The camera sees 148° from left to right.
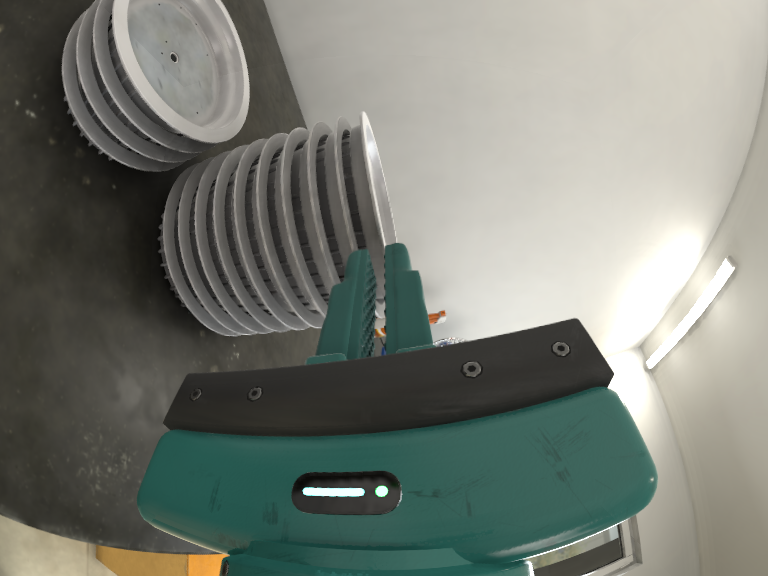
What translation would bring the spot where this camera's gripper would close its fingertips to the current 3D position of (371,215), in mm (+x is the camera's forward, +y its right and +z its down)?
(16, -5, -29)

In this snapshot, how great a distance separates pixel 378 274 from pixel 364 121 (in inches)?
4.21

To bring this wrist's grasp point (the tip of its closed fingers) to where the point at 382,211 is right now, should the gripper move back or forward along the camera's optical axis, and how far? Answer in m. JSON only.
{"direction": "forward", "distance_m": 0.158}

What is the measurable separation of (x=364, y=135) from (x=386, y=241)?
15.3cm

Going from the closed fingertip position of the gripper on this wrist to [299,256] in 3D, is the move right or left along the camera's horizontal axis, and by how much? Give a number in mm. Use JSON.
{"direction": "left", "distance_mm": 49}

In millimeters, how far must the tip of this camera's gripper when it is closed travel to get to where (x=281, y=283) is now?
68

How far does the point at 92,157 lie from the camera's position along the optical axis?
0.119 m

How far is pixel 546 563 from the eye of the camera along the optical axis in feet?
6.493

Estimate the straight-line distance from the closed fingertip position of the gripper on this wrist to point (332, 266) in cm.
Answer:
3.9

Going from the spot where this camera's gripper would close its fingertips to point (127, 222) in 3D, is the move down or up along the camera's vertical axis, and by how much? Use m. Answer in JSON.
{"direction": "up", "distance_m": 0.036}

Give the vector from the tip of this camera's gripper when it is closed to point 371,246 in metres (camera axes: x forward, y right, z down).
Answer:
(0.024, -0.006, -0.012)

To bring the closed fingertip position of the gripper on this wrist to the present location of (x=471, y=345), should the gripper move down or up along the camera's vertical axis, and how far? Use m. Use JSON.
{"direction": "down", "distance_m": 0.025}

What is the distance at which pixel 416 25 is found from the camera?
489mm

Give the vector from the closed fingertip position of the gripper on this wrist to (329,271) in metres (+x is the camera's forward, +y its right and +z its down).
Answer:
(0.020, -0.030, 0.003)

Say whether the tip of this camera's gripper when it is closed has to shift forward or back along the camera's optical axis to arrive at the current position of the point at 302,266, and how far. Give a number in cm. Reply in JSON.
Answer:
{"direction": "forward", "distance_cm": 2.2}

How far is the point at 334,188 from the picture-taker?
6.64 inches

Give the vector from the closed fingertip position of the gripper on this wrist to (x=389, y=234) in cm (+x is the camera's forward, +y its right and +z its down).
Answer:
(16.1, 0.8, -4.4)

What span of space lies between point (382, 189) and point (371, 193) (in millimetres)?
154

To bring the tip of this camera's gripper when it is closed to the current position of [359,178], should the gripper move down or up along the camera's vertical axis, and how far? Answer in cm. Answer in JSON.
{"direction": "up", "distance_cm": 5.2}

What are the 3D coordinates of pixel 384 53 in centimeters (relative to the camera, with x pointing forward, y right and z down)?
(54.3, 0.1, -54.7)
